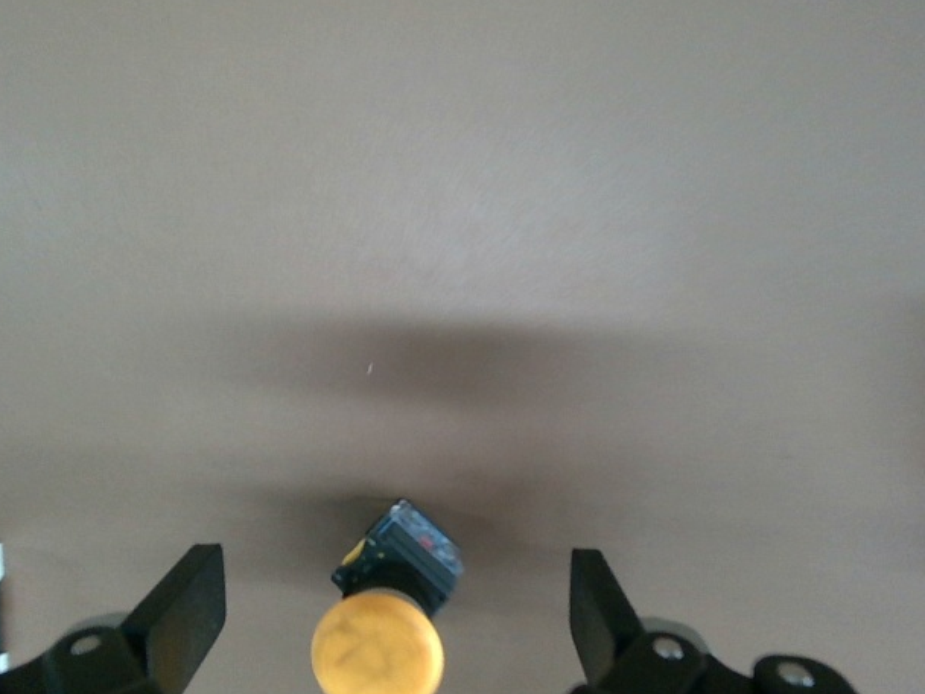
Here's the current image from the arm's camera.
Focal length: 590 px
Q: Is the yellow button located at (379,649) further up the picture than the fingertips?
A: No.
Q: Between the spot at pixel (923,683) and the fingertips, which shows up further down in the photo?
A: The spot at pixel (923,683) is further down in the photo.
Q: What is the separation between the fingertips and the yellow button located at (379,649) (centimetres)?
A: That's about 2.6cm.
